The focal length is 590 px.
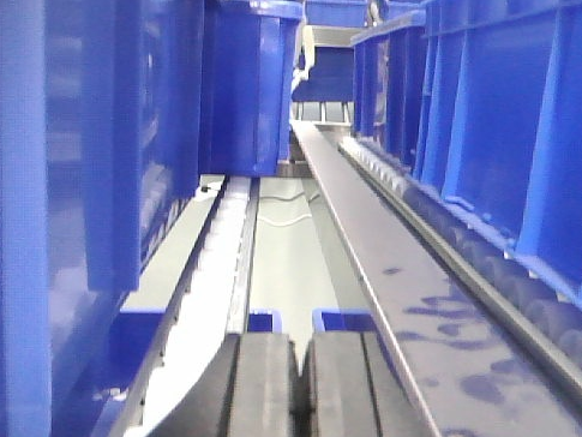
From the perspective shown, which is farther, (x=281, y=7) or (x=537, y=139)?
(x=281, y=7)

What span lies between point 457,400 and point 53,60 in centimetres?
17.2

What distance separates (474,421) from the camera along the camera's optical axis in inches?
8.02

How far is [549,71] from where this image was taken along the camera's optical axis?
297 mm

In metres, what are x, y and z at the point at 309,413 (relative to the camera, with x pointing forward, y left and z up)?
(0.089, -0.003, -0.028)

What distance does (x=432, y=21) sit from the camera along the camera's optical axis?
1.598ft

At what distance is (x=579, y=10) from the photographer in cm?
27.9

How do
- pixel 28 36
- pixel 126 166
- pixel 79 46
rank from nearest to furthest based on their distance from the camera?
pixel 28 36 → pixel 79 46 → pixel 126 166

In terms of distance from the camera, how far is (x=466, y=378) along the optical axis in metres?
0.225

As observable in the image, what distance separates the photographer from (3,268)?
0.542 feet

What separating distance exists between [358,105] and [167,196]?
51.1 cm

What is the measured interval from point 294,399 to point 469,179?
372 mm

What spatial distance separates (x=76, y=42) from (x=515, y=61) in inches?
10.42

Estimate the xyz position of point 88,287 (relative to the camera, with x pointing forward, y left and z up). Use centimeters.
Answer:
(23.5, 7.9, -2.7)

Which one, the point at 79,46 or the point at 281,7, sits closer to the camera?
the point at 79,46

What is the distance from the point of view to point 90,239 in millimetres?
232

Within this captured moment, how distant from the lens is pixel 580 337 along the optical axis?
0.262 m

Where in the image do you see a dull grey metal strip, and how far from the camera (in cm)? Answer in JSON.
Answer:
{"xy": [399, 277], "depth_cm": 32.5}
